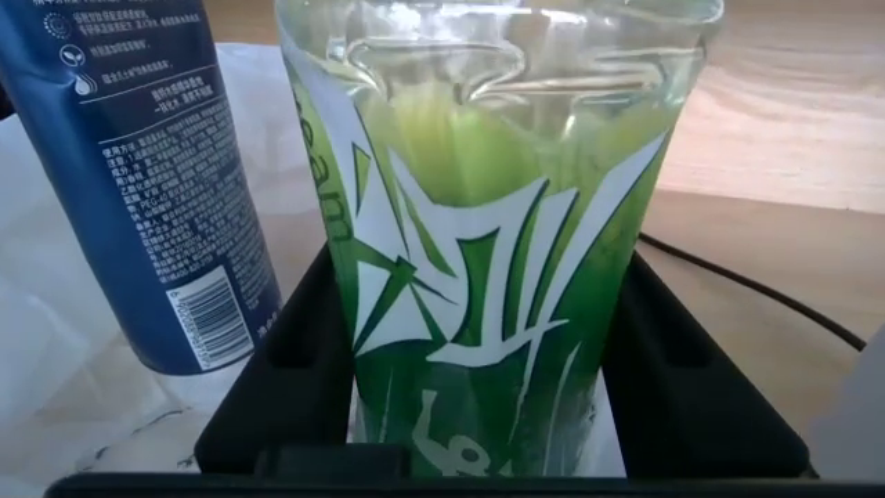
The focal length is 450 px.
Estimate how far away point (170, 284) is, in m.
0.147
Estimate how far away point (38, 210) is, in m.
0.168
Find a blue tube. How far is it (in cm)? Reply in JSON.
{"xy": [112, 82], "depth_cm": 11.8}
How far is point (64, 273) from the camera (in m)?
0.175
